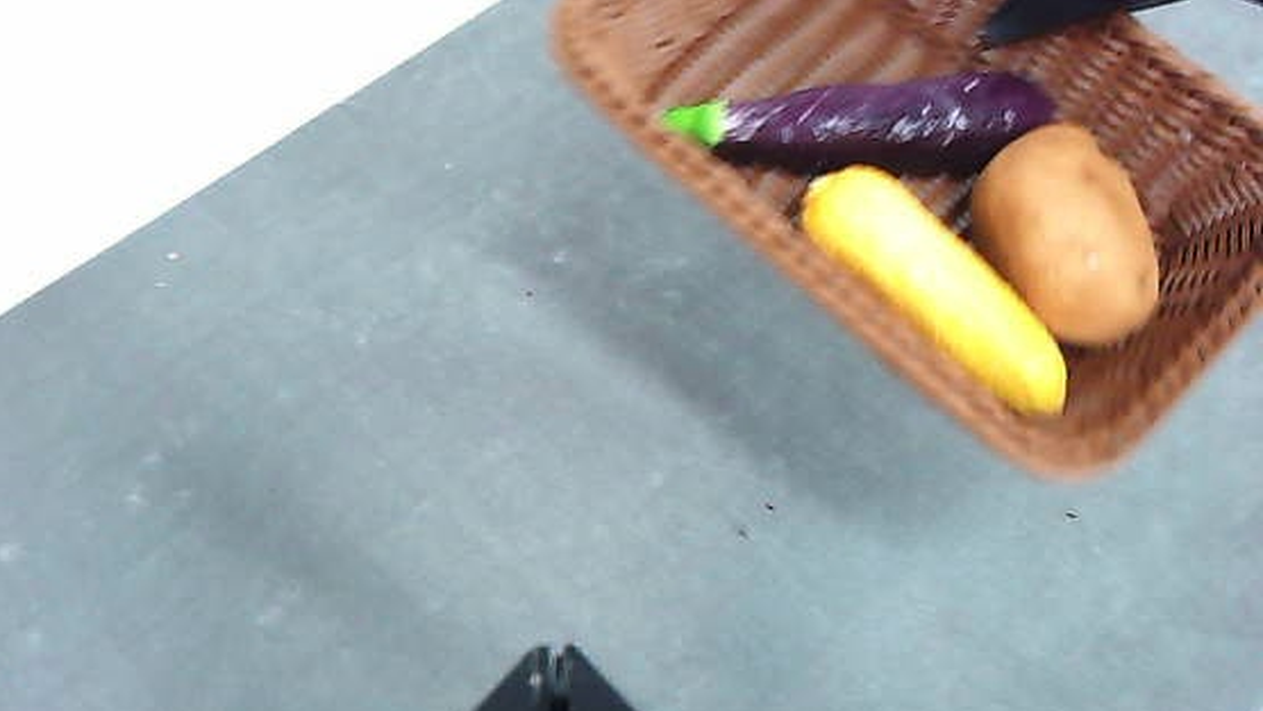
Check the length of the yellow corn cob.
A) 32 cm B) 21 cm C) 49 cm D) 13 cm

D

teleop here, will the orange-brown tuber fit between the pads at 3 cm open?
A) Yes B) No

B

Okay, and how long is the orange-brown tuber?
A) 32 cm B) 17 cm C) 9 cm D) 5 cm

C

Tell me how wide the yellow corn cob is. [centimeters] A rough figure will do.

4 cm

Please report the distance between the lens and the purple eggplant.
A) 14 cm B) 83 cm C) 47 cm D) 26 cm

C

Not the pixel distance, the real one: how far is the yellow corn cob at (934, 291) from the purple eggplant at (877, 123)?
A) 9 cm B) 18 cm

A

